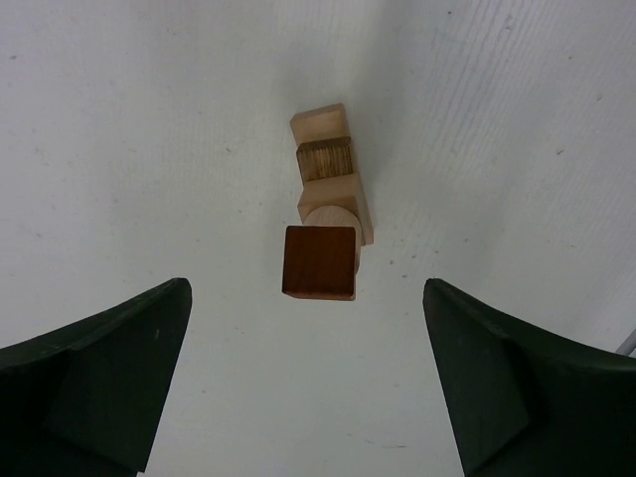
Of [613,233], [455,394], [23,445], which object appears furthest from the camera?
[613,233]

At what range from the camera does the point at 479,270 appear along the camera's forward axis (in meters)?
0.281

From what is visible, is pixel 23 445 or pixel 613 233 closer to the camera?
pixel 23 445

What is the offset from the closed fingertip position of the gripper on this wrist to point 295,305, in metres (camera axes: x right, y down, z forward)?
(-0.015, 0.028, 0.168)

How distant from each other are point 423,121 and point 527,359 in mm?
183

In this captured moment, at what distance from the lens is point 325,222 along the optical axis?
18.4 centimetres

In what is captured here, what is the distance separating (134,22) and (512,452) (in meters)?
0.262

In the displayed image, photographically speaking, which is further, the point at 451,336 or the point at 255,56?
the point at 255,56

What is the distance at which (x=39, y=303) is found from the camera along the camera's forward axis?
0.348m

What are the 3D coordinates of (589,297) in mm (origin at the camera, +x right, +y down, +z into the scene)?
(196, 41, 283)

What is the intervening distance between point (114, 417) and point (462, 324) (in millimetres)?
95

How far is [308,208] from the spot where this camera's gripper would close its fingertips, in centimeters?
6.5

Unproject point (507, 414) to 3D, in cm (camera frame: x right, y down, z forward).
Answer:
(3.9, 3.7, 8.1)

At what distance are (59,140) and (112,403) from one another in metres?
0.233

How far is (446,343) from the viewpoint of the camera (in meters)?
0.123

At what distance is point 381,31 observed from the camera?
20.6 cm

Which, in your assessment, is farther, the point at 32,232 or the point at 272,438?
the point at 272,438

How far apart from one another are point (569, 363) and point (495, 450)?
3.4 cm

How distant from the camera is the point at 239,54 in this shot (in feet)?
0.723

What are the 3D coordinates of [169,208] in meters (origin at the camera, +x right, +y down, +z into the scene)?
(-0.112, -0.024, 0.280)

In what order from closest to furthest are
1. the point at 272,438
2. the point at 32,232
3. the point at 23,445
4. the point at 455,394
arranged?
1. the point at 23,445
2. the point at 455,394
3. the point at 32,232
4. the point at 272,438

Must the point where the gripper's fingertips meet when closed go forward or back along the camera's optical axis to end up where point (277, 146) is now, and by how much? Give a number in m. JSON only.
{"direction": "forward", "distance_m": 0.099}

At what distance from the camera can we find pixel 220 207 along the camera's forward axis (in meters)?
0.275

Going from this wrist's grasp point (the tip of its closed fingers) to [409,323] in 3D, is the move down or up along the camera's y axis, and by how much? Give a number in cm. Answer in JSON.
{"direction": "down", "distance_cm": 4.2}

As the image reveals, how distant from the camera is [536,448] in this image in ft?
0.233

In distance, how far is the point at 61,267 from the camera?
0.321m
